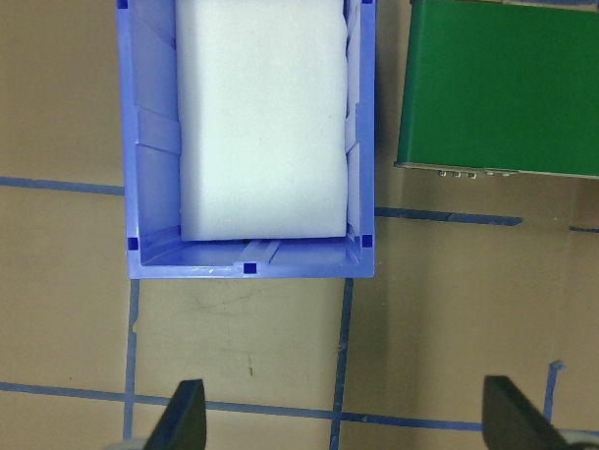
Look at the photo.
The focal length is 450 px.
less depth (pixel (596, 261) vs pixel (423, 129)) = pixel (423, 129)
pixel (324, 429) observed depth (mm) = 530
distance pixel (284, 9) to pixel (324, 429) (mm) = 464
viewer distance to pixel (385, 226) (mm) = 506
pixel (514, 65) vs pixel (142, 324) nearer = pixel (514, 65)
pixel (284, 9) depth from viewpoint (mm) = 457
